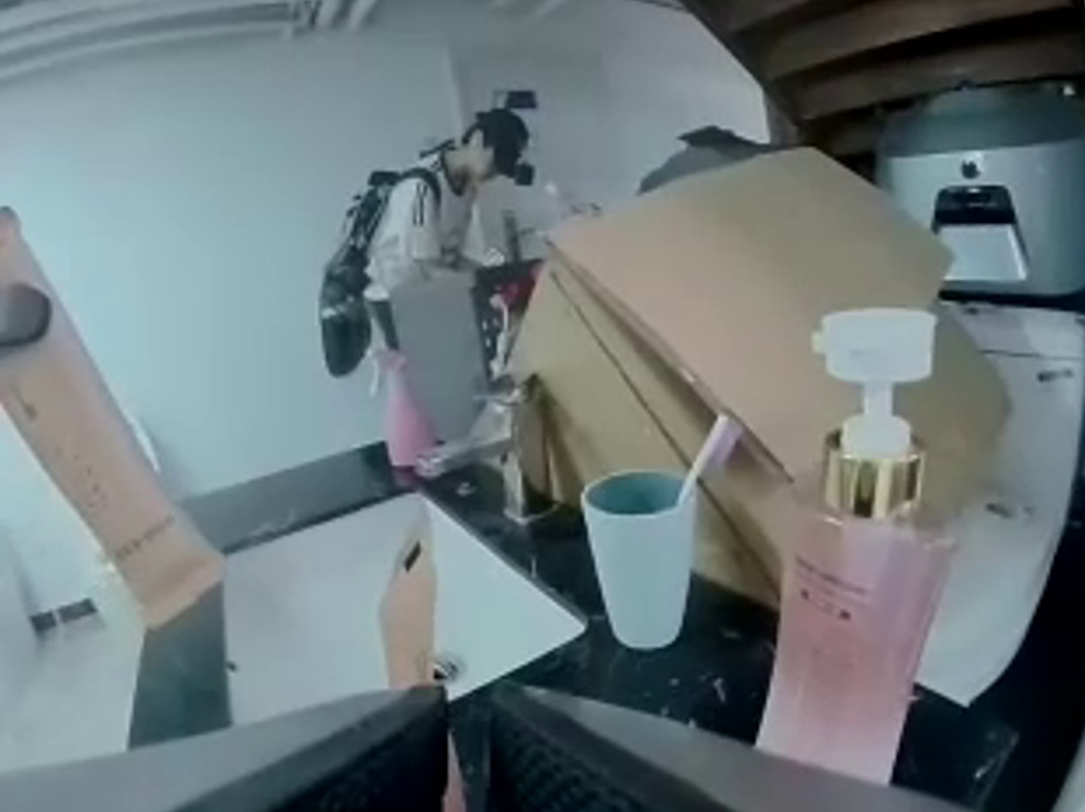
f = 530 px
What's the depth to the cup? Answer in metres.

0.353

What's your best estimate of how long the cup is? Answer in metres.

0.136

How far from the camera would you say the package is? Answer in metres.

0.211

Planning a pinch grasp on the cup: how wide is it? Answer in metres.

0.065

